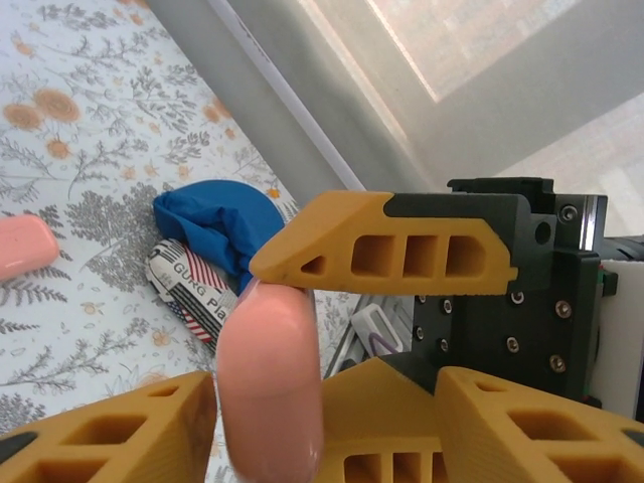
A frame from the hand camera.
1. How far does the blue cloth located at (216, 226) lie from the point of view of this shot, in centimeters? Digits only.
42.8
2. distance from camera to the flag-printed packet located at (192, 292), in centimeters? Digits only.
37.5
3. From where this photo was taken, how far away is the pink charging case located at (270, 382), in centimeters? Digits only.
7.2
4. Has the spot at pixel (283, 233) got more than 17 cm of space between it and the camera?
no
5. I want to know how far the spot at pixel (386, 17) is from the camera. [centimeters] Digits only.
60.3
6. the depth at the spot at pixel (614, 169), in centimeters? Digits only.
59.7
